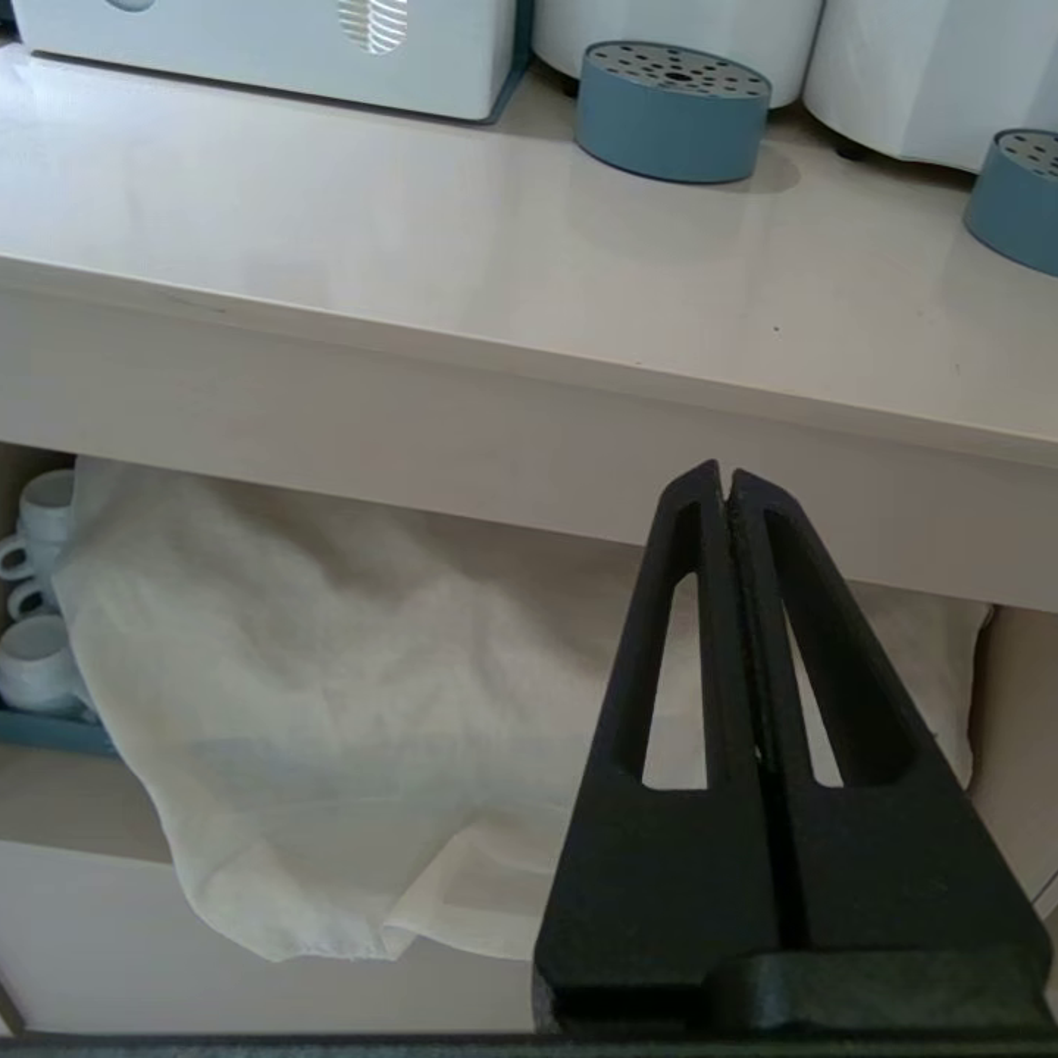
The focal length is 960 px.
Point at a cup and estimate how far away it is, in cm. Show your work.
Position in the image: (37, 673)
Edges: (18, 622), (51, 715)
Size in pixels = √((51 - 18)² + (715 - 622)²) = 99 px
Actual size ≈ 7.7 cm
Depth = focal length × actual size / size in pixels = 960 × 7.7 / 99 = 74.7 cm
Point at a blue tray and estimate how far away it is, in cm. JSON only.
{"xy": [25, 729], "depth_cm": 75.5}
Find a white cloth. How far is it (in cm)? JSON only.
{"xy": [344, 651], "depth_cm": 69.9}
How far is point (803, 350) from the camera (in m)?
0.44
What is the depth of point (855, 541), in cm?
46.2
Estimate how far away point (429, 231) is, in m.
0.47
